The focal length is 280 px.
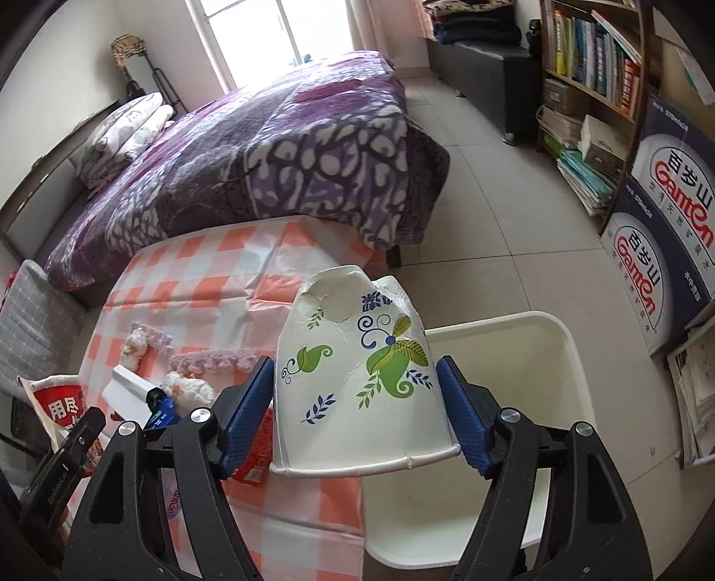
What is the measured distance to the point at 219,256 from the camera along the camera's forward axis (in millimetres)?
395

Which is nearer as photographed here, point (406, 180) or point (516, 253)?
point (406, 180)

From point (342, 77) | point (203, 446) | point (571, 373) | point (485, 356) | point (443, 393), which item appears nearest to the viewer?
point (203, 446)

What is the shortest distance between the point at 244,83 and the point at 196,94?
0.480 meters

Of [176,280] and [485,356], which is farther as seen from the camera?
[176,280]

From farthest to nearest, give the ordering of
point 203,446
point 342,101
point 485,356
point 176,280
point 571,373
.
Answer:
point 342,101 > point 176,280 > point 485,356 > point 571,373 > point 203,446

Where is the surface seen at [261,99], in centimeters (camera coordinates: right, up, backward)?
(-31.9, 63.5, -70.7)

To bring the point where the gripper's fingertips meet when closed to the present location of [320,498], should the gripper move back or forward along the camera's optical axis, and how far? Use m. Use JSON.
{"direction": "forward", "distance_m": 0.055}

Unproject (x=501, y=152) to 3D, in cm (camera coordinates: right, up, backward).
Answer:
(55.4, 53.7, -85.7)

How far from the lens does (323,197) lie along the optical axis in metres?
0.429

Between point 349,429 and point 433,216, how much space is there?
2.353ft

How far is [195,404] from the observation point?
0.238 m

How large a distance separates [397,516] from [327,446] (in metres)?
0.388

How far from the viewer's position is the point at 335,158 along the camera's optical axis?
0.395 meters

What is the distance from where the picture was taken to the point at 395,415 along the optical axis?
0.271 feet

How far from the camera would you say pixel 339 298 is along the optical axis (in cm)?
11.1

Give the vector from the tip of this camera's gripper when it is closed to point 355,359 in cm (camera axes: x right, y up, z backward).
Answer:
(-0.2, 1.3, 3.3)

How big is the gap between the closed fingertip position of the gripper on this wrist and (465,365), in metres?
0.200

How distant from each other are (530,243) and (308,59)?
7.810ft

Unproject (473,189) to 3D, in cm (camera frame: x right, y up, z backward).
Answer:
(35.8, 31.7, -75.7)

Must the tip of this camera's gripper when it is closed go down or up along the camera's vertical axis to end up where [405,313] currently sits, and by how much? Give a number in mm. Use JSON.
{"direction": "up", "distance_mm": 28}

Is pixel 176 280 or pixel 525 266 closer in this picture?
pixel 176 280

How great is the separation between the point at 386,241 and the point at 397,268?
0.205 m

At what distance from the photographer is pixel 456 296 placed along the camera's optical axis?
0.566 m

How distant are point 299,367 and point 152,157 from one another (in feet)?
4.377

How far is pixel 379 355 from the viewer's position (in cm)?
9.6

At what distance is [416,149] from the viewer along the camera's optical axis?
0.411 meters
